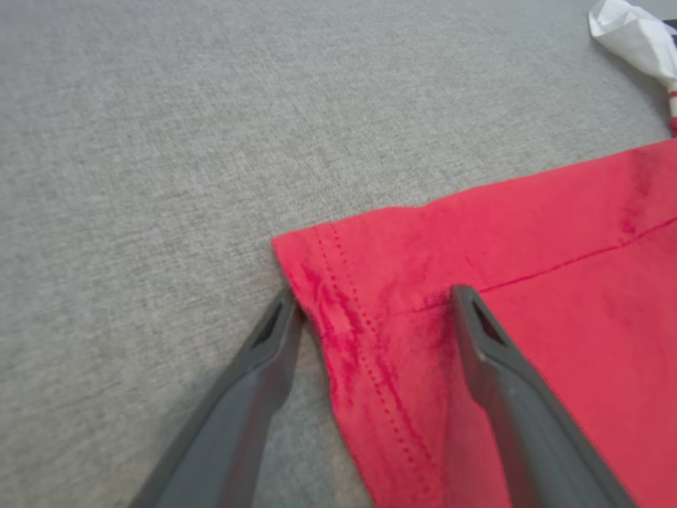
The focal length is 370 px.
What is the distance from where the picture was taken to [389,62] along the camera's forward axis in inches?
6.77

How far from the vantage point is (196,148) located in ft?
0.406

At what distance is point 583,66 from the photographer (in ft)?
0.673

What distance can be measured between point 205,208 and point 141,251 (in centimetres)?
2.1

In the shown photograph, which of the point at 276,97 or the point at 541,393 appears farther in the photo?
the point at 276,97

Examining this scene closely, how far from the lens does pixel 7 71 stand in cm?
12.7

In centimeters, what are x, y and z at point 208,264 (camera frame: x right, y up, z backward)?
(-3.5, -0.3, -10.5)

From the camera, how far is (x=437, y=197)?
0.440 feet

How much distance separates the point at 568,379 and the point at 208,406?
9.7 centimetres

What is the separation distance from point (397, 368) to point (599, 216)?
0.340ft

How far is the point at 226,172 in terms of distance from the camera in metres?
0.121

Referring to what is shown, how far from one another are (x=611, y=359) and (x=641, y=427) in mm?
21

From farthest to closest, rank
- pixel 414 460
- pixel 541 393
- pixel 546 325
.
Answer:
pixel 546 325
pixel 414 460
pixel 541 393

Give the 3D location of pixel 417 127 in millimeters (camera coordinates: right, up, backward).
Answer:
(33, 53, -152)

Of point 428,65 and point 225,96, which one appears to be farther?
point 428,65

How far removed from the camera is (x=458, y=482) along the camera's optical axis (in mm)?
84

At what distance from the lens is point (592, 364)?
102mm

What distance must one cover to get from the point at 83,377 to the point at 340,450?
0.199 ft

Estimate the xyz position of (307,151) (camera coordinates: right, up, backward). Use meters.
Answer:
(-0.010, 0.036, -0.133)

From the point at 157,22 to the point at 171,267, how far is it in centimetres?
11.3

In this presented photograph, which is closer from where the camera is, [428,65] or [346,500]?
[346,500]

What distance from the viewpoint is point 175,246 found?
0.106m

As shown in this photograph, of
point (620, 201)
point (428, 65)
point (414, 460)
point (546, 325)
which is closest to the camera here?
point (414, 460)
